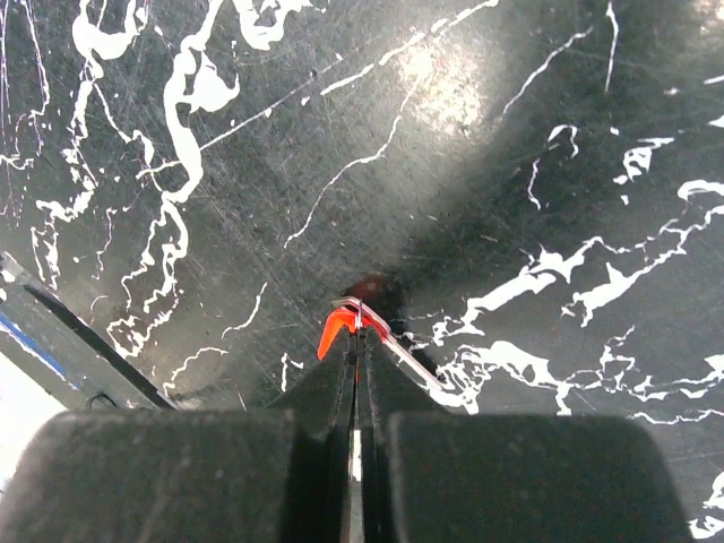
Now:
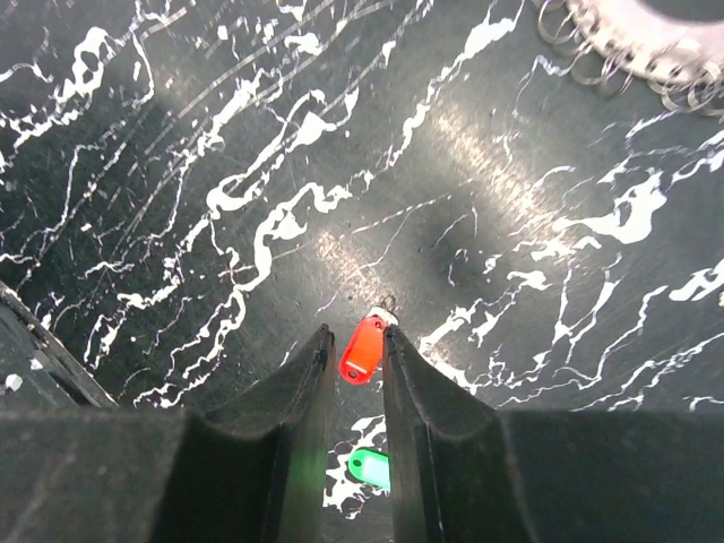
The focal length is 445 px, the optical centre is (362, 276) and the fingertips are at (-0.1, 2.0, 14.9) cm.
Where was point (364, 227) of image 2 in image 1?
[345, 80]
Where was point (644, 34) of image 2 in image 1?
out of view
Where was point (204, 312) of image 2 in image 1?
[138, 231]
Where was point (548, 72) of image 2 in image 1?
out of view
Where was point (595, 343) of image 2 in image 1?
out of view
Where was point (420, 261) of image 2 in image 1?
[466, 154]
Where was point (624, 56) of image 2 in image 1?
out of view
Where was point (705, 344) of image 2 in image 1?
out of view
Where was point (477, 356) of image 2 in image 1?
[579, 342]
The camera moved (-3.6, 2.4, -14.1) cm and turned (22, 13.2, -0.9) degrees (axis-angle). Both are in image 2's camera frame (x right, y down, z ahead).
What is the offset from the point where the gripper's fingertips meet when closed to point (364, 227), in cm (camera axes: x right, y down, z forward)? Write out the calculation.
Match in image 1: (345, 80)
Lens distortion: small
Corrected for the turn = (345, 80) rotated by (-22, -13.2, 0.9) degrees = (246, 259)
Disparity in x = 246 - 364 = -118 px
Pixels from centre = 246 - 362 = -116 px
Depth = (focal length · move right - pixels from centre · move ahead) / disparity = (445 · (-3.6) - (-116) · (-14.1)) / (-118) = (-1602 - 1635.6) / (-118) = -3237.6 / (-118) = 27.4 cm
Right of the camera = (x - centre x) · depth / focal length = (364 - 362) · 27.4 / 445 = 0.1 cm
Down from the camera = (y - centre y) · depth / focal length = (227 - 276) · 27.4 / 445 = -3.0 cm
Offset = (right, down, depth) - fingertips = (0.1, -3.0, 27.4) - (-0.1, 2.0, 14.9) = (0.2, -5.0, 12.5) cm
Between the fingers? no
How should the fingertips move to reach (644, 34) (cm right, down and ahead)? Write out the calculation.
Match in image 1: out of view, so can't triangulate
Estimated depth ≈ 21.9 cm
Right of the camera ≈ 14.1 cm
Down from the camera ≈ -12.1 cm
Offset = (right, down, depth) - fingertips = (14.1, -12.1, 21.9) - (-0.1, 2.0, 14.9) = (14.2, -14.1, 7.0) cm
Between the fingers? no
